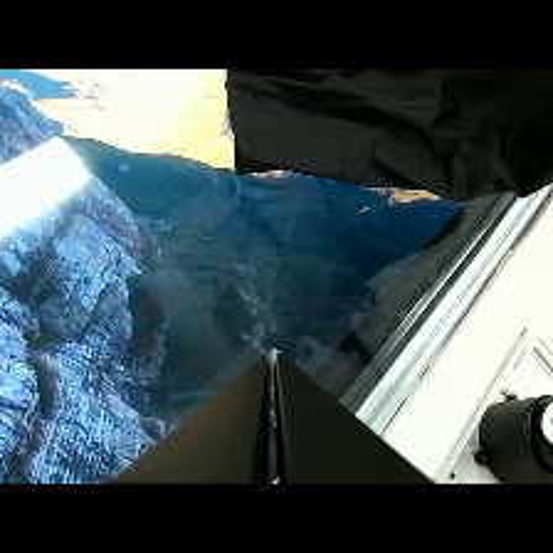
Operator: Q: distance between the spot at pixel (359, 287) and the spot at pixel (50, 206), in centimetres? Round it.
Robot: 35 centimetres
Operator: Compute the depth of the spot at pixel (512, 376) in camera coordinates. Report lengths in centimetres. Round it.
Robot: 77 centimetres
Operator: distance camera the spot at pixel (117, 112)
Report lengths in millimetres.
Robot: 623 millimetres
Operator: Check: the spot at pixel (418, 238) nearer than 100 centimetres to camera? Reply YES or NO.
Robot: YES
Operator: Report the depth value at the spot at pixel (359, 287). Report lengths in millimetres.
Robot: 697 millimetres
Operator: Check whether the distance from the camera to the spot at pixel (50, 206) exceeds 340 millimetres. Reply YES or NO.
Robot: YES
